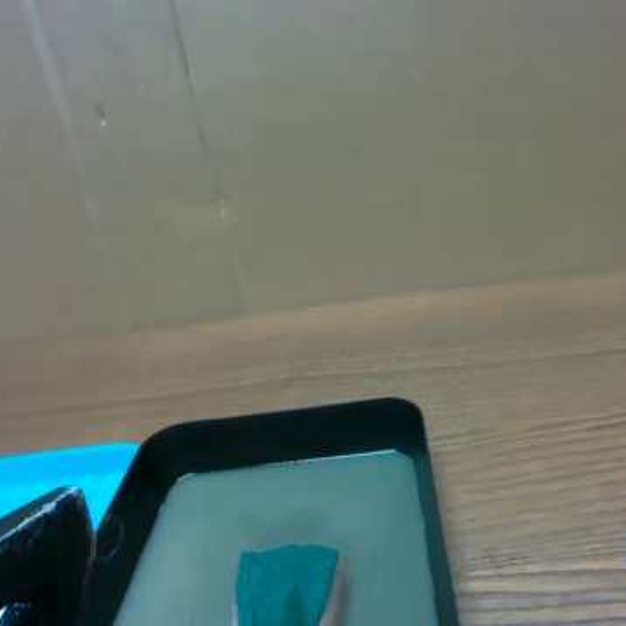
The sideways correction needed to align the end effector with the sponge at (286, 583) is 35 mm to the left.
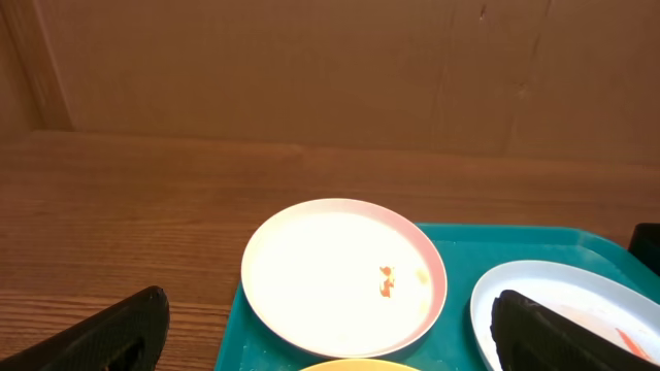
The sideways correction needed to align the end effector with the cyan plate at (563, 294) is 226 mm to the right.
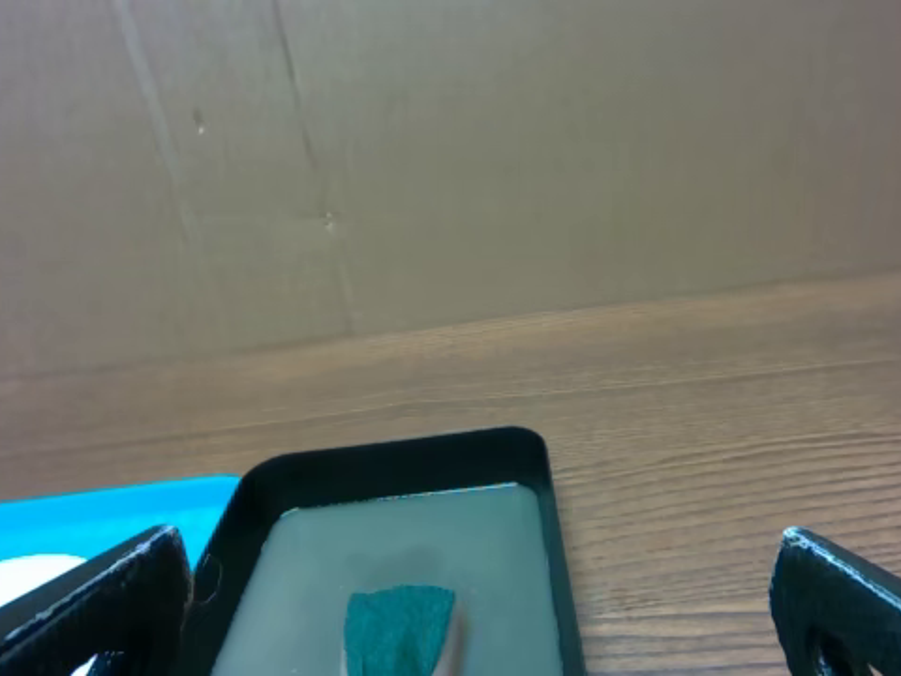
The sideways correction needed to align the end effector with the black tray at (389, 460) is 57 mm to the left.
